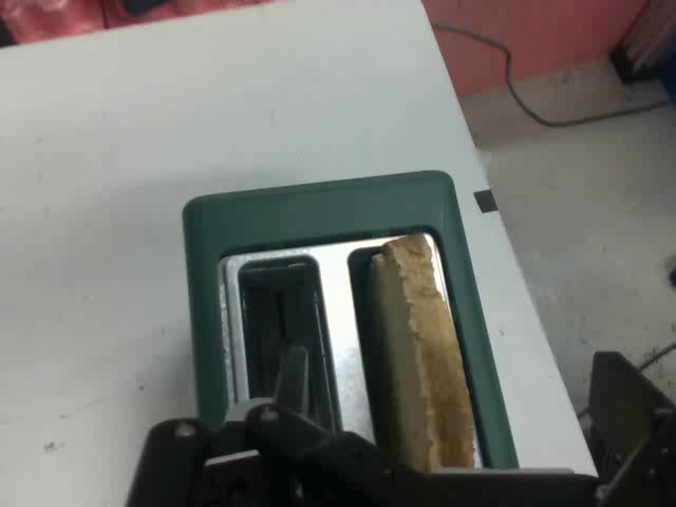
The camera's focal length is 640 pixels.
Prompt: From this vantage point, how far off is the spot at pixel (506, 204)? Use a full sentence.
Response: From the viewpoint of this photo, the spot at pixel (506, 204) is 1.187 meters away.

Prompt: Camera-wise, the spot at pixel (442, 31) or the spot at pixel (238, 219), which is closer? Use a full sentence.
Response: Out of the spot at pixel (442, 31) and the spot at pixel (238, 219), closest to the camera is the spot at pixel (238, 219).

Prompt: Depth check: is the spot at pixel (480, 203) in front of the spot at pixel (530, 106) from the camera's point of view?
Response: yes

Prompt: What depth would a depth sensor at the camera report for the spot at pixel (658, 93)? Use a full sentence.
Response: The z-distance from the camera to the spot at pixel (658, 93) is 1.308 meters.

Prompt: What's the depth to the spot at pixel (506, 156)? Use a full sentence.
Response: The distance between the camera and the spot at pixel (506, 156) comes out to 1.229 meters.

